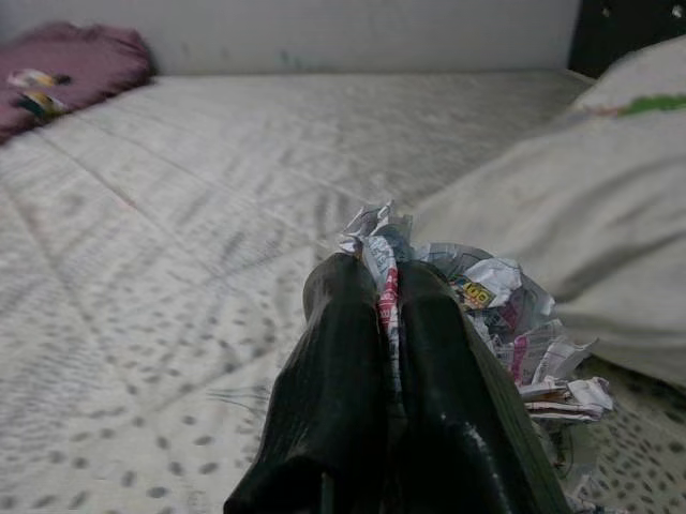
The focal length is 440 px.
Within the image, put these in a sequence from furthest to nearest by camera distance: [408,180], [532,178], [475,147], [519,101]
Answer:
1. [519,101]
2. [475,147]
3. [408,180]
4. [532,178]

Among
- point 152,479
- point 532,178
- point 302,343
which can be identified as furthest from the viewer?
point 532,178

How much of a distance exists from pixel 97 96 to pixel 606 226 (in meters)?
1.10

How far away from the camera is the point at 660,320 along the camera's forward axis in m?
0.21

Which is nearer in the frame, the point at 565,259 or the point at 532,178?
the point at 565,259

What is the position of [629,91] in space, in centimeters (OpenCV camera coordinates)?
(21.3, -12.1, 32.1)

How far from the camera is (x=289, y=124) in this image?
777 mm

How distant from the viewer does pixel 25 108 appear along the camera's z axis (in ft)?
2.72

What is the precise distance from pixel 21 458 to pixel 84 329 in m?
0.10

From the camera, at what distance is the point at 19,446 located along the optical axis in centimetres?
22.5

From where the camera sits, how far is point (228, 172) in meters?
0.57

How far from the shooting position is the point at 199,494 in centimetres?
19.8

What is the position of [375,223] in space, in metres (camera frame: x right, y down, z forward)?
(0.008, -0.008, 0.105)

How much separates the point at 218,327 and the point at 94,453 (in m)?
0.10

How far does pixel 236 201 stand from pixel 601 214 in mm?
368

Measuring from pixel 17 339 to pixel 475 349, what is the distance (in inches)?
13.28

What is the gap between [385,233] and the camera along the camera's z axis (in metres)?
0.10

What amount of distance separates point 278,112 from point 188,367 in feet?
2.29

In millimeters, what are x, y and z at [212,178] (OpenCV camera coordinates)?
(-167, -99, 561)

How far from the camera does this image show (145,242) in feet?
1.35

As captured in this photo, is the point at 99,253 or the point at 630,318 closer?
the point at 630,318

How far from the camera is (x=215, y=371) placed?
10.24 inches

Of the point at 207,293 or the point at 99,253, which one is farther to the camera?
the point at 99,253
